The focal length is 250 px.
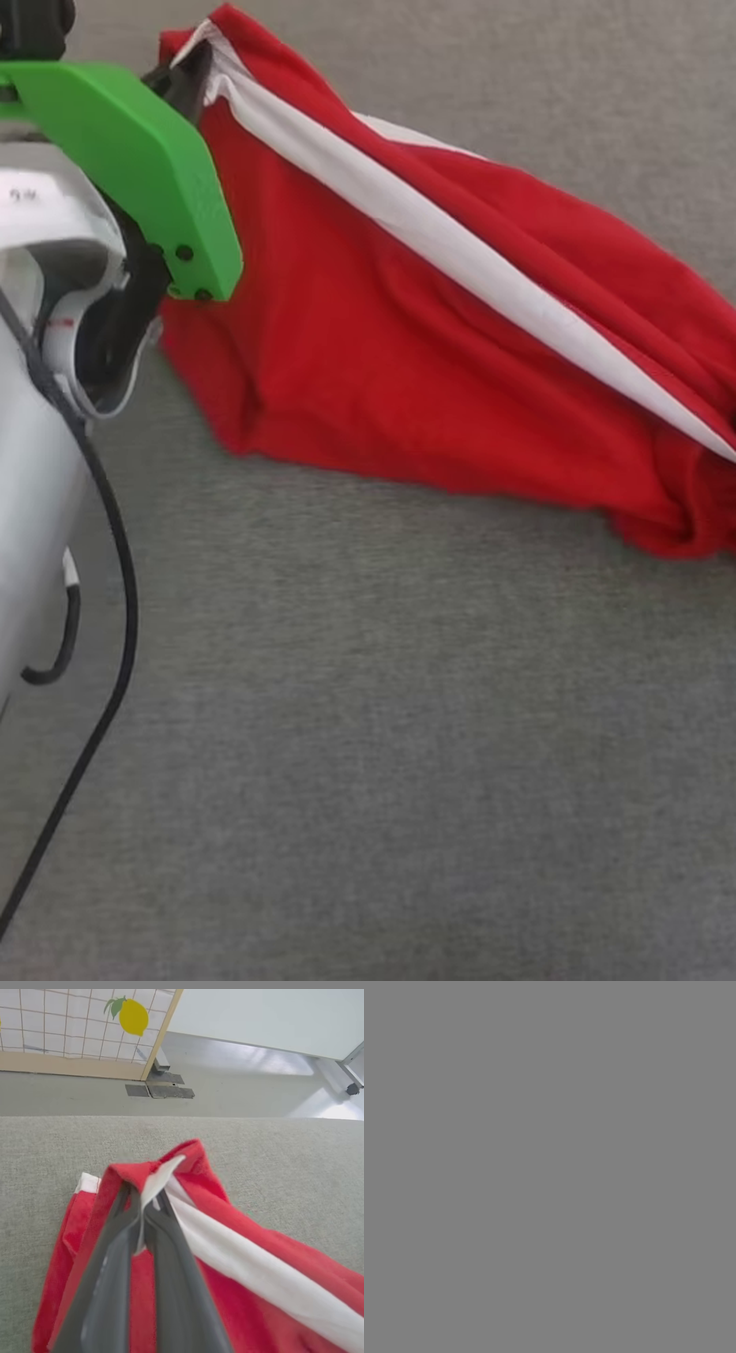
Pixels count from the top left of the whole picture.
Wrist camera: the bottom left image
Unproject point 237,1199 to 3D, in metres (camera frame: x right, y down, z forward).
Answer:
(0.045, 0.023, 0.222)

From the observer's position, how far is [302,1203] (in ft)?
0.843

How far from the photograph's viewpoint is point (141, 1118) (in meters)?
0.248

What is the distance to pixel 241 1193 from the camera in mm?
229

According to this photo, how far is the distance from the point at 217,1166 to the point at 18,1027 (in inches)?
22.52

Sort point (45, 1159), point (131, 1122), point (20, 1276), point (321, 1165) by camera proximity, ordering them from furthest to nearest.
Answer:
point (321, 1165) > point (131, 1122) > point (45, 1159) > point (20, 1276)

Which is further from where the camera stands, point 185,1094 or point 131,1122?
point 185,1094

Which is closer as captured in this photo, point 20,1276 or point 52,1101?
point 20,1276

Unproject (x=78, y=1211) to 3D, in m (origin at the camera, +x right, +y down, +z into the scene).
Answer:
(-0.065, 0.026, 0.146)

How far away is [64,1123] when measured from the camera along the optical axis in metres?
0.196

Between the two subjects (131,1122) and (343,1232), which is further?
(343,1232)

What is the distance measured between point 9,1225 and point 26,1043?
0.591 meters

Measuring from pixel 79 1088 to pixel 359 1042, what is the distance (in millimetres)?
1376

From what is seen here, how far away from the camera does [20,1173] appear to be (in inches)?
5.85

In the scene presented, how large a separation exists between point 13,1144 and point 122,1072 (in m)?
0.625

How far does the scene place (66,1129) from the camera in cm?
19.0

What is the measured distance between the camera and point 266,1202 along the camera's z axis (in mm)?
237

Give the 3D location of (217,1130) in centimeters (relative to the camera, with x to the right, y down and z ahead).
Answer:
(3.6, -4.4, 27.7)

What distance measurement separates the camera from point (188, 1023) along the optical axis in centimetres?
85.9

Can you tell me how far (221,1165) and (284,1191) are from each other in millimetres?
66

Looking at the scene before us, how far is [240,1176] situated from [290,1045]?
1.150 m

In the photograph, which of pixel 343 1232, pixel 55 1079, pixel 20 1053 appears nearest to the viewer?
pixel 343 1232

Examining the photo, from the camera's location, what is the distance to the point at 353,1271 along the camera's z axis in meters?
0.223
